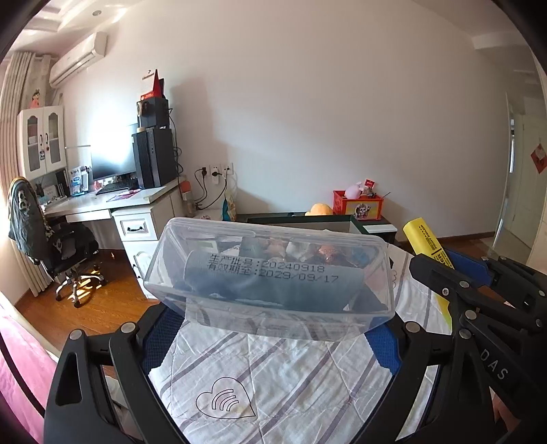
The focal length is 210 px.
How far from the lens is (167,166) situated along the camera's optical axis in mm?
1255

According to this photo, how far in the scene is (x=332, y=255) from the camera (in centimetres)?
6.6

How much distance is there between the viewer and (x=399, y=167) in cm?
146.0

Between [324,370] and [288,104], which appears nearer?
[324,370]

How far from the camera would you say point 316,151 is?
4.692ft

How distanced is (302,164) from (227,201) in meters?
0.596

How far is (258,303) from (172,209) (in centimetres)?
136.3

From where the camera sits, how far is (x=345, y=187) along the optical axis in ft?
5.024

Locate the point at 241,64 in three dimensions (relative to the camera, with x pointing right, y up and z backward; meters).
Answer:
(-0.195, 1.149, -1.177)

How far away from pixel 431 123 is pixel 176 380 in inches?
87.01

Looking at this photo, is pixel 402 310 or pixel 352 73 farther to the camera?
pixel 352 73

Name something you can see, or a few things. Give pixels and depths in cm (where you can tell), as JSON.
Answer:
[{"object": "clear plastic case", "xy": [269, 279]}, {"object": "striped cloth", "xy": [273, 382], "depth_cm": 20.5}]

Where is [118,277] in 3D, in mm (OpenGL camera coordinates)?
(-1344, -475, -1490)

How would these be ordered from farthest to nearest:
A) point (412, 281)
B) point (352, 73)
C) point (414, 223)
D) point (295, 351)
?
point (352, 73) > point (412, 281) > point (295, 351) > point (414, 223)

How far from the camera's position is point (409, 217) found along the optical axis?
64.21 inches

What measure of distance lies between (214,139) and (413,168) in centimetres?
163.9

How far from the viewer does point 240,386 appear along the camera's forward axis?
20.0 centimetres

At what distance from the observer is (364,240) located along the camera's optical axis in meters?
0.070
